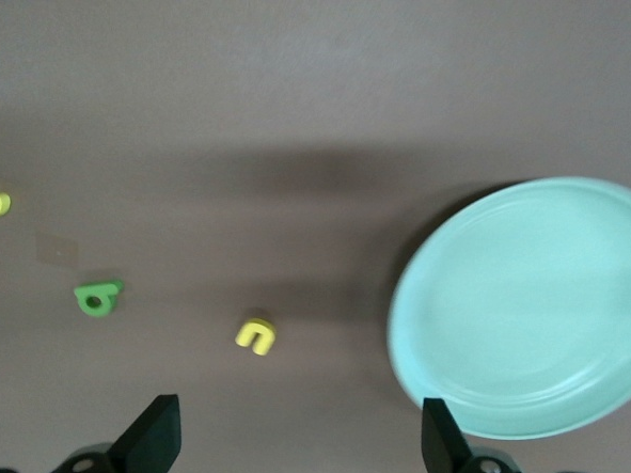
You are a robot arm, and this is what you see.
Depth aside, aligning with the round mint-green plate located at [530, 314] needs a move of 0.156 m right and 0.002 m up.
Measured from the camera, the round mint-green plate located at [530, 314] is 0.301 m away.
